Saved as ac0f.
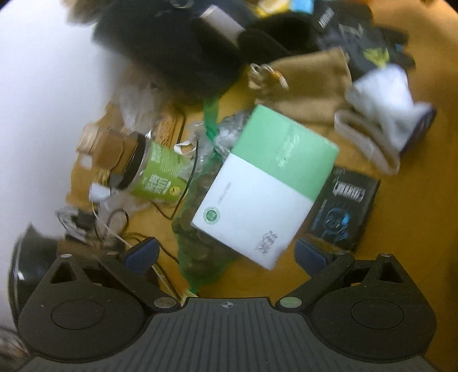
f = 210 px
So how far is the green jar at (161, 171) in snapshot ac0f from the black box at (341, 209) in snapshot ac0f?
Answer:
The distance is about 9.8 in.
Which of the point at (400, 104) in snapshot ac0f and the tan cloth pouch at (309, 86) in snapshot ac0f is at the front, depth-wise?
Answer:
That's the point at (400, 104) in snapshot ac0f.
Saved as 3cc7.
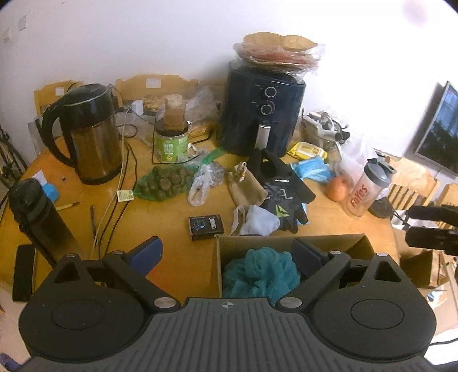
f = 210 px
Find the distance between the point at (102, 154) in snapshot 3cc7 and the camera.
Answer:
Depth: 18.8 in.
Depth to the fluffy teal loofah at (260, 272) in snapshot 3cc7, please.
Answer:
Somewhere near 9.2 in.
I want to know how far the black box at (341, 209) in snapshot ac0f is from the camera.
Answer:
Depth: 6.6 in.
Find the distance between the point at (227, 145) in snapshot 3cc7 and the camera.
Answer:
It's roughly 26.1 in from the lens.
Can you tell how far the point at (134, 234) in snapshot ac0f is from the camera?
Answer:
The depth is 17.3 in.
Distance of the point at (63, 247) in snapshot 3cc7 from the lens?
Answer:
I'd estimate 11.2 in.
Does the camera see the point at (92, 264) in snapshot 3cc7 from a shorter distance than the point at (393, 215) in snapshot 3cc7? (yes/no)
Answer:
Yes
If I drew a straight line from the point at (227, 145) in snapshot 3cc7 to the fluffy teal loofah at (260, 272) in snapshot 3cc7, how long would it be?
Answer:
Around 19.3 in, point to point.
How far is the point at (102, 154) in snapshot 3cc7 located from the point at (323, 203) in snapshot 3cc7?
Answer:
Best guess: 24.7 in.
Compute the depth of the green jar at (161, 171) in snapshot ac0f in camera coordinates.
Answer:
About 12.2 in from the camera.
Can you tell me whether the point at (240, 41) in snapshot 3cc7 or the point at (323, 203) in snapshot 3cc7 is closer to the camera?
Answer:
I'd say the point at (323, 203) in snapshot 3cc7.
